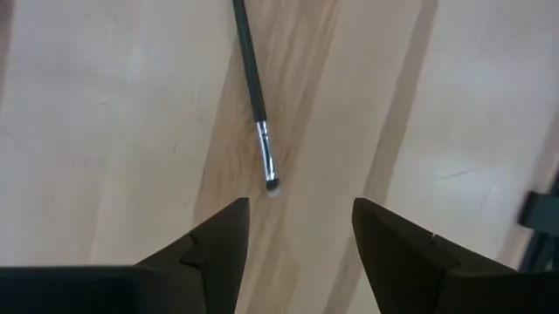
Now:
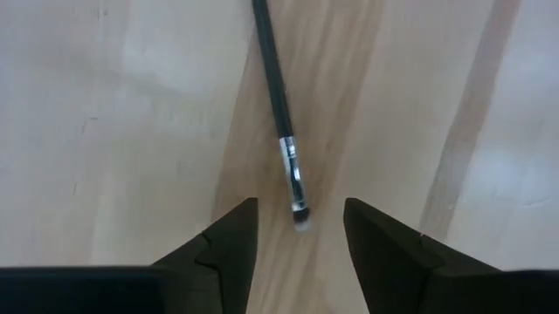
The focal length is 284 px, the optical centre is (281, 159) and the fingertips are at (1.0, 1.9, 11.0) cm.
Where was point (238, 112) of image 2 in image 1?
[222, 102]
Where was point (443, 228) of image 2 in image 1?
[381, 196]
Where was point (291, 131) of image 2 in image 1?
[265, 117]
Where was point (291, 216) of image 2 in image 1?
[264, 185]
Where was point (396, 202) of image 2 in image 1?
[346, 175]
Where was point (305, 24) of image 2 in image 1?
[276, 34]
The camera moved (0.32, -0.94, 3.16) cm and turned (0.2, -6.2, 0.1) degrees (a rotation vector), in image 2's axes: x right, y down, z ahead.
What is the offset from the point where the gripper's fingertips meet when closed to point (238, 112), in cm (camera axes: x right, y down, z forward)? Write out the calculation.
Match in image 1: (222, 102)
Lens distortion: small, but the point shifts too little to triangulate reliably
Depth by eye ≈ 11.0 cm
Right of the camera = (x - centre x) × depth / focal length = (238 - 281) × 11.0 / 284 = -1.7 cm
Down from the camera = (y - centre y) × depth / focal length = (112 - 159) × 11.0 / 284 = -1.8 cm
From the fingertips = (right, down, depth) - fingertips = (-1.7, -1.8, 11.0) - (1.0, 1.9, 11.0) = (-2.7, -3.7, 0.0) cm
If I closed now, would that point be between the fingertips? no
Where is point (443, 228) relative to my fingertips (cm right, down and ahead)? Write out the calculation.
Match in image 1: (381, 196)
Lens distortion: small
With the camera's turn undone = (381, 196) rotated by (-0.2, 6.2, -0.1) degrees = (417, 199)
Shift in y = 199 - 228 = -29 px
Pixels from centre = 199 - 159 = 40 px
Depth = (focal length × move down - pixels from centre × move ahead) / shift = (284 × (-0.94) - 40 × 3.16) / (-29) = (-266.96 - 126.4) / (-29) = -393.36 / (-29) = 13.6 cm
Right of the camera = (x - centre x) × depth / focal length = (443 - 281) × 13.6 / 284 = 7.8 cm
Down from the camera = (y - centre y) × depth / focal length = (228 - 159) × 13.6 / 284 = 3.3 cm
From the fingertips = (right, down, depth) - fingertips = (7.8, 3.3, 13.6) - (1.0, 1.9, 11.0) = (6.8, 1.4, 2.6) cm
If I closed now, would that point be between the fingertips? no
